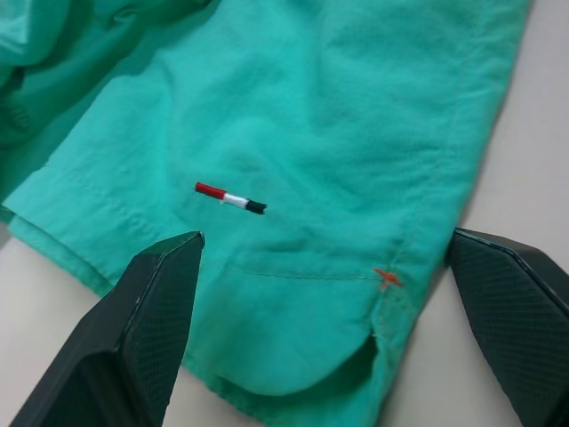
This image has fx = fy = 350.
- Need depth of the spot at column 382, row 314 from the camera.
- 3.4 inches
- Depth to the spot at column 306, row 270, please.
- 3.8 inches
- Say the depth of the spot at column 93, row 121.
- 6.1 inches
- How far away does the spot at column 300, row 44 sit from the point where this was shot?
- 4.9 inches
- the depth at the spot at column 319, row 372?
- 3.4 inches
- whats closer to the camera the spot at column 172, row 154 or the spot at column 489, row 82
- the spot at column 489, row 82
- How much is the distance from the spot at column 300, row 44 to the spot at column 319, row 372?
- 4.2 inches
